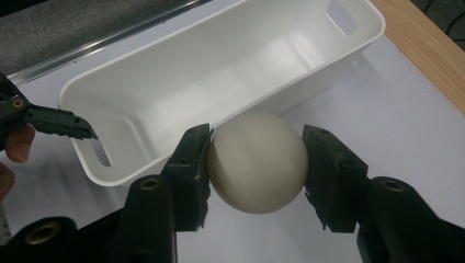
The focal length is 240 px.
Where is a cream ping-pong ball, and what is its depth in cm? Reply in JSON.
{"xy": [257, 161], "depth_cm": 8.6}
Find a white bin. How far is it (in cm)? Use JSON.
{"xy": [253, 57], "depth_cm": 30.4}
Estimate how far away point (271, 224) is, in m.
0.247
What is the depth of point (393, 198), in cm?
6.2
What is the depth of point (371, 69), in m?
0.302
